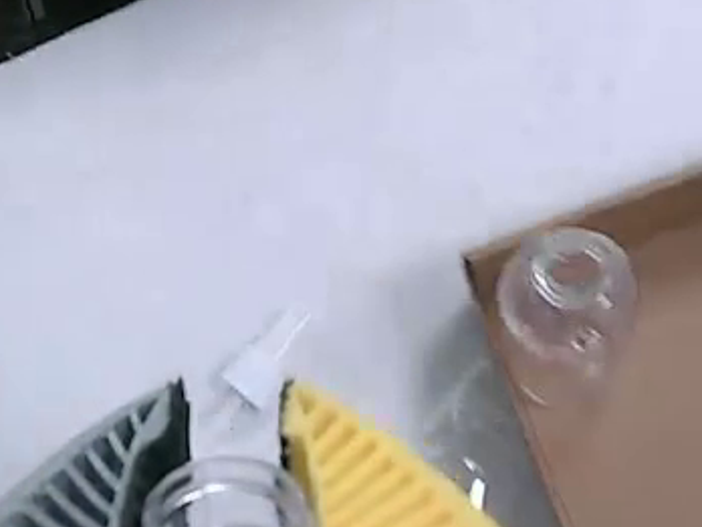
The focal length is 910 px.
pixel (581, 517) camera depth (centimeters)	34
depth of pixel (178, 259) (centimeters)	41
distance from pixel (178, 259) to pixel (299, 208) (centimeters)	6
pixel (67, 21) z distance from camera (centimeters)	131
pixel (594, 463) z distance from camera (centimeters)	35
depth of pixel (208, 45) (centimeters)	45
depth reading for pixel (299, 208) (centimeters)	41
